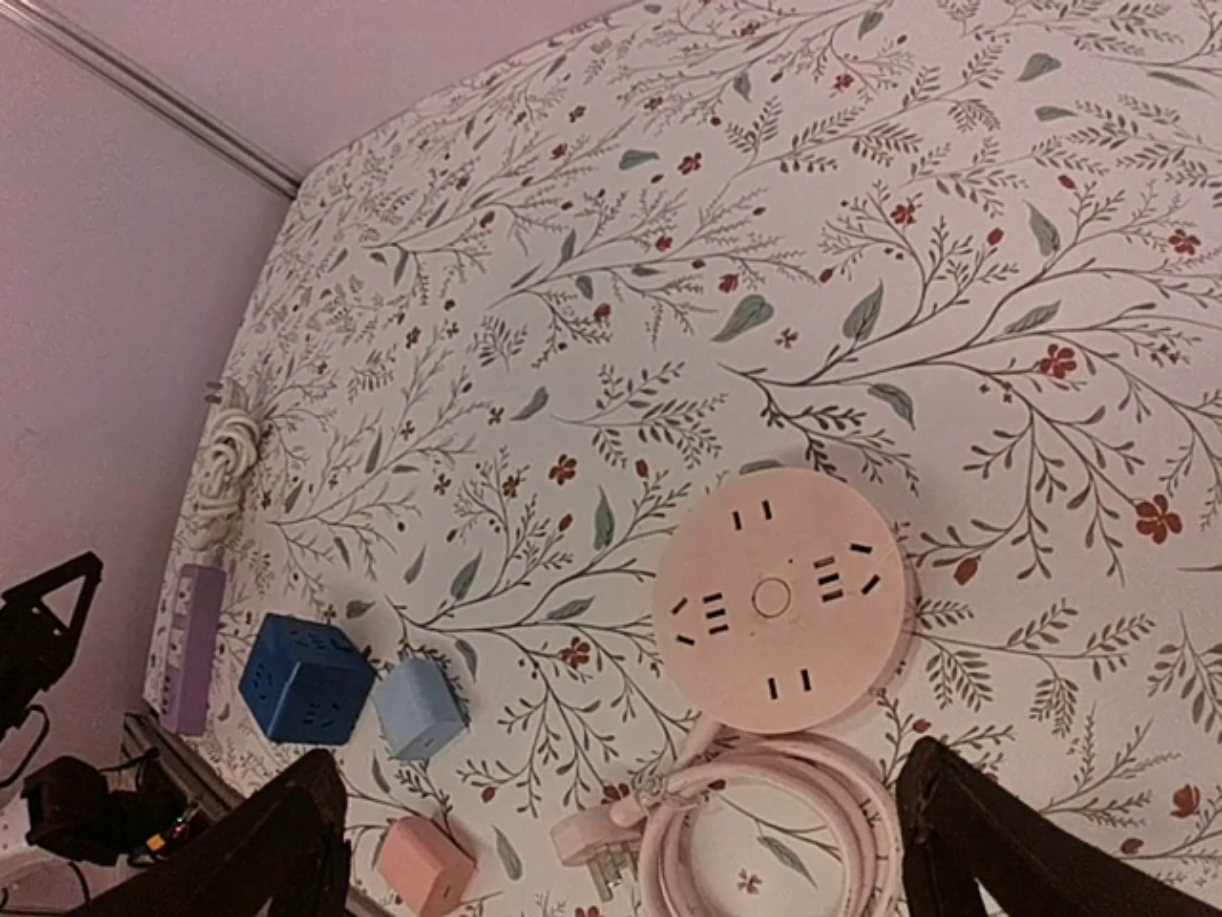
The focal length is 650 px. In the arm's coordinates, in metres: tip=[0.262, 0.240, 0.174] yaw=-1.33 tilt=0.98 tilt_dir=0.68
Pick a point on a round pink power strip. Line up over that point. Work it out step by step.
Round pink power strip: pixel (778, 587)
Where the gripper would land: (854, 740)
Offset right in the image ≈ -0.016 m
Offset up in the image ≈ 0.059 m
Image right, in the arm's axes = (cos(yaw), sin(yaw)) = (cos(-1.33), sin(-1.33)) = (0.238, -0.971)
Image up, in the arm's axes = (-sin(yaw), cos(yaw)) = (0.971, 0.238)
Move = offset right × image right + offset up × image up = -0.016 × (0.238, -0.971) + 0.059 × (0.971, 0.238) = (0.053, 0.030) m
New position = tip + move = (0.262, 0.240) + (0.053, 0.030) = (0.315, 0.270) m
Length of the move = √(0.053² + 0.030²) = 0.061 m
Lined up before moving (within 0.02 m)? 0.061 ≥ 0.02, so no
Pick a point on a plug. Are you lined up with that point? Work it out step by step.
Plug: pixel (587, 839)
Where the gripper would land: (854, 740)
Offset right in the image ≈ -0.098 m
Offset up in the image ≈ -0.036 m
Image right, in the arm's axes = (cos(yaw), sin(yaw)) = (cos(-1.33), sin(-1.33)) = (0.238, -0.971)
Image up, in the arm's axes = (-sin(yaw), cos(yaw)) = (0.971, 0.238)
Move = offset right × image right + offset up × image up = -0.098 × (0.238, -0.971) + (-0.036) × (0.971, 0.238) = (-0.058, 0.087) m
New position = tip + move = (0.262, 0.240) + (-0.058, 0.087) = (0.204, 0.327) m
Length of the move = √((-0.058)² + 0.087²) = 0.105 m
Lined up (within 0.02 m)? 0.105 ≥ 0.02, so no
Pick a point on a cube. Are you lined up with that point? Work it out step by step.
Cube: pixel (308, 682)
Where the gripper would land: (854, 740)
Offset right in the image ≈ -0.284 m
Offset up in the image ≈ 0.030 m
Image right, in the arm's axes = (cos(yaw), sin(yaw)) = (cos(-1.33), sin(-1.33)) = (0.238, -0.971)
Image up, in the arm's axes = (-sin(yaw), cos(yaw)) = (0.971, 0.238)
Move = offset right × image right + offset up × image up = -0.284 × (0.238, -0.971) + 0.030 × (0.971, 0.238) = (-0.038, 0.283) m
New position = tip + move = (0.262, 0.240) + (-0.038, 0.283) = (0.224, 0.523) m
Length of the move = √((-0.038)² + 0.283²) = 0.286 m
Lined up (within 0.02 m)? 0.286 ≥ 0.02, so no
